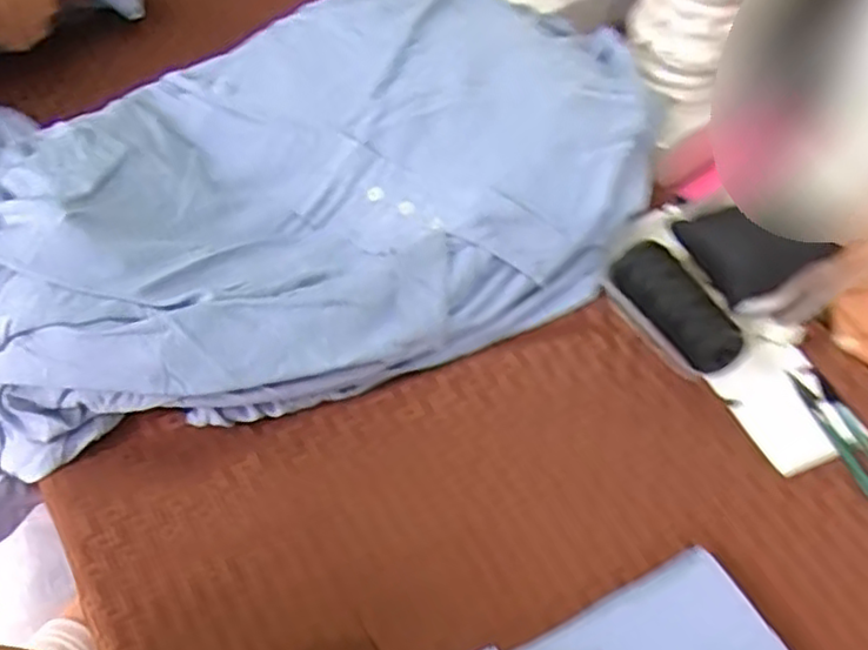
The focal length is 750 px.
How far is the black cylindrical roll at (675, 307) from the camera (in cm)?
51.7
